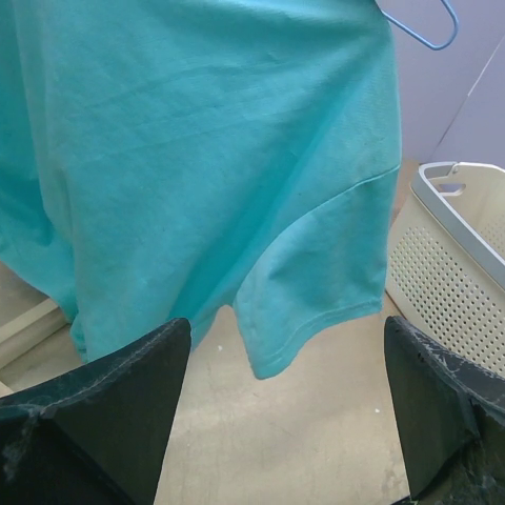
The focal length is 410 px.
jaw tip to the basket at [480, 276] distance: 432 millimetres
